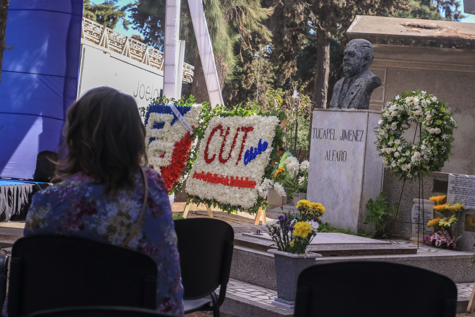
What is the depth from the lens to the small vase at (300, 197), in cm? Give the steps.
Opposite edges: (292, 197), (306, 197)
Real size across the view ≈ 25.3 cm
Size in pixels = 306 - 292 = 14 px
Focal length ≈ 510 px
Distance = focal length · real size / size in pixels = 510 · 25.3 / 14 = 921.6 cm
